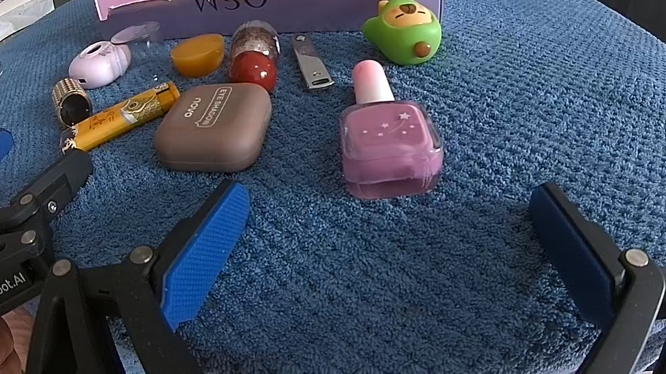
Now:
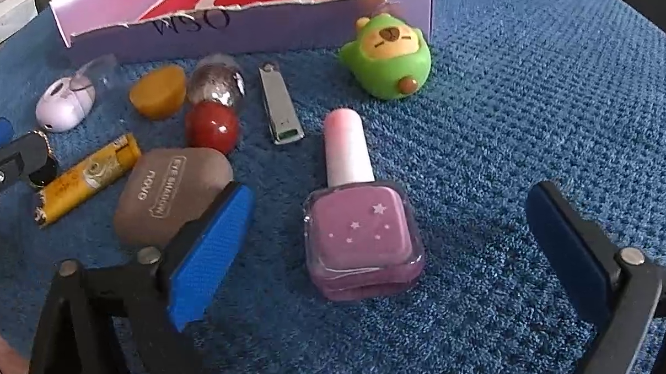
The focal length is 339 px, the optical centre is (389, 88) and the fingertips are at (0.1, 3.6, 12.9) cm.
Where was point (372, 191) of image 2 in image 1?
[397, 106]
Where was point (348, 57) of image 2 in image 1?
[371, 29]
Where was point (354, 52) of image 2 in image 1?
[376, 24]
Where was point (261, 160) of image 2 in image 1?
[294, 102]
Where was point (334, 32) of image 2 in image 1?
[357, 17]
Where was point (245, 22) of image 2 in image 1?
[279, 3]
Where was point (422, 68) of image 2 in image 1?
[434, 38]
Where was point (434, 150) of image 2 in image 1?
[445, 97]
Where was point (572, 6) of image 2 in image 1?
[566, 11]
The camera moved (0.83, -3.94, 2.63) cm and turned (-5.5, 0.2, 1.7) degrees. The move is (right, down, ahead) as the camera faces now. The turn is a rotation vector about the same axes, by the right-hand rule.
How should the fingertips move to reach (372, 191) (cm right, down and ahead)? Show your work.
In image 1: (397, 106)
Lens distortion: small
Corrected for the turn = (397, 106) rotated by (5.5, -0.2, -1.7) degrees = (396, 73)
Shift in y = 73 - 191 = -118 px
Pixels from centre = 73 - 88 = -15 px
Depth = (focal length * move down - pixels from centre * move ahead) / shift = (339 * (-3.94) - (-15) * 2.63) / (-118) = (-1335.66 - (-39.45)) / (-118) = -1296.21 / (-118) = 11.0 cm
Right of the camera: about -0.6 cm
Down from the camera: about 3.5 cm
Offset = (right, down, depth) - fingertips = (-0.6, 3.5, 11.0) - (0.1, 3.6, 12.9) = (-0.7, -0.1, -1.9) cm
If I closed now, would that point be between the fingertips? yes
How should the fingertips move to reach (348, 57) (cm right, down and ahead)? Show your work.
In image 1: (371, 29)
Lens distortion: small
Corrected for the turn = (371, 29) rotated by (5.5, -0.2, -1.7) degrees = (367, -5)
Shift in y = -5 - 57 = -62 px
Pixels from centre = -5 - 88 = -93 px
Depth = (focal length * move down - pixels from centre * move ahead) / shift = (339 * (-3.94) - (-93) * 2.63) / (-62) = (-1335.66 - (-244.59)) / (-62) = -1091.07 / (-62) = 17.6 cm
Right of the camera = (x - centre x) * depth / focal length = (348 - 389) * 17.6 / 339 = -2.1 cm
Down from the camera = (y - centre y) * depth / focal length = (57 - 88) * 17.6 / 339 = -1.6 cm
Offset = (right, down, depth) - fingertips = (-2.1, -1.6, 17.6) - (0.1, 3.6, 12.9) = (-2.2, -5.2, 4.7) cm
If I closed now, would that point be between the fingertips? no
